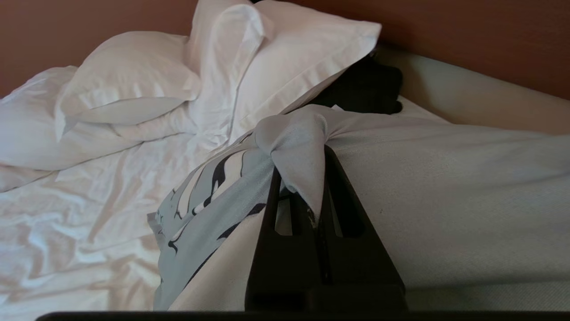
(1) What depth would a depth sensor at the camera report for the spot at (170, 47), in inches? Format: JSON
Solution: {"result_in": 40.9}
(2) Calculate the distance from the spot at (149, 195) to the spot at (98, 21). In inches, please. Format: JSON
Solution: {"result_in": 65.0}
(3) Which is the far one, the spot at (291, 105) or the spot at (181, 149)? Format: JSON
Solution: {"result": "spot at (181, 149)"}
